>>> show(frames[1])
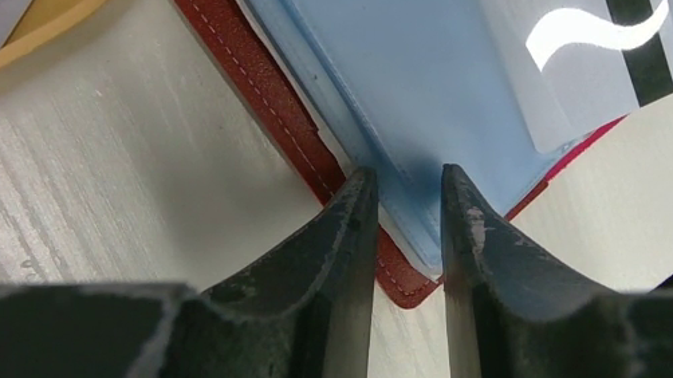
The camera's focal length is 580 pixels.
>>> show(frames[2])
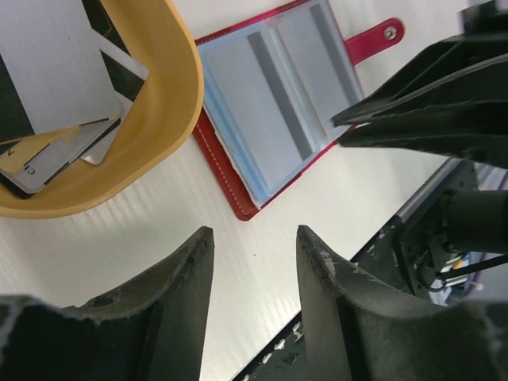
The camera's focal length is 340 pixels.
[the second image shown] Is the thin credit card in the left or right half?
left
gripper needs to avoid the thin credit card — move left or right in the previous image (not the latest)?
left
